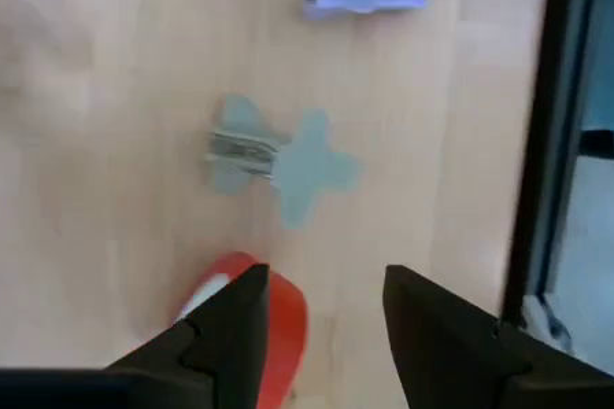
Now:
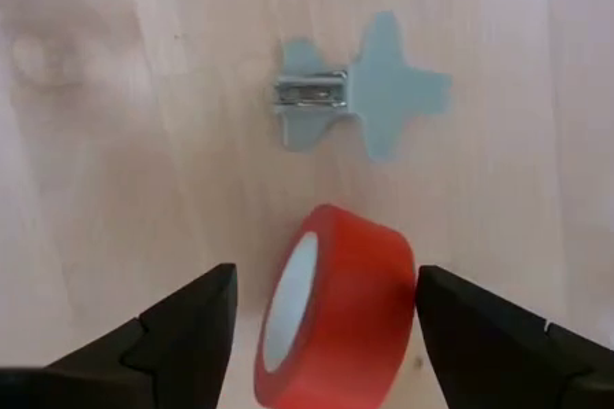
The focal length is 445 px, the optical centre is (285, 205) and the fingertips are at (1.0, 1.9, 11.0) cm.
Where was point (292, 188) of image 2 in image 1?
[208, 227]
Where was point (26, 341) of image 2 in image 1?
out of view
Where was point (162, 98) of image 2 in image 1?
[98, 121]
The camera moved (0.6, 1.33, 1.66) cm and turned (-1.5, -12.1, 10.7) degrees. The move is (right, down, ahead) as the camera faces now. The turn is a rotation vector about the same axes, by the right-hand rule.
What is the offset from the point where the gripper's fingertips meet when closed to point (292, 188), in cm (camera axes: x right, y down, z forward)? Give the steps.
Same point in image 1: (208, 227)
Lens distortion: small
Without the rotation = (208, 227) rotated by (1.5, 12.1, -10.7) degrees = (306, 220)
Disparity in y = 220 − 188 = 32 px
Pixels from centre = 220 − 205 = 15 px
Depth = (focal length × move down − pixels from centre × move ahead) ÷ disparity = (445 × 1.33 − 15 × 1.66) ÷ 32 = (591.85 − 24.9) ÷ 32 = 566.95 ÷ 32 = 17.7 cm
Right of the camera = (x − centre x) × depth ÷ focal length = (292 − 285) × 17.7 ÷ 445 = 0.3 cm
Down from the camera = (y − centre y) × depth ÷ focal length = (188 − 205) × 17.7 ÷ 445 = -0.7 cm
From the fingertips = (right, down, depth) − fingertips = (0.3, -0.7, 17.7) − (1.0, 1.9, 11.0) = (-0.7, -2.6, 6.7) cm
Would closing now pinch that exact spot? no
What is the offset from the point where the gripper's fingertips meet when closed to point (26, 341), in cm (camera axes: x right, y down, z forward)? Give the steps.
Same point in image 1: out of view, so can't triangulate
Estimated depth ≈ 16.6 cm
Right of the camera = (x − centre x) × depth ÷ focal length = (26 − 285) × 16.6 ÷ 445 = -9.7 cm
Down from the camera = (y − centre y) × depth ÷ focal length = (341 − 205) × 16.6 ÷ 445 = 5.1 cm
From the fingertips = (right, down, depth) − fingertips = (-9.7, 5.1, 16.6) − (1.0, 1.9, 11.0) = (-10.7, 3.2, 5.6) cm
Would closing now pinch that exact spot? no
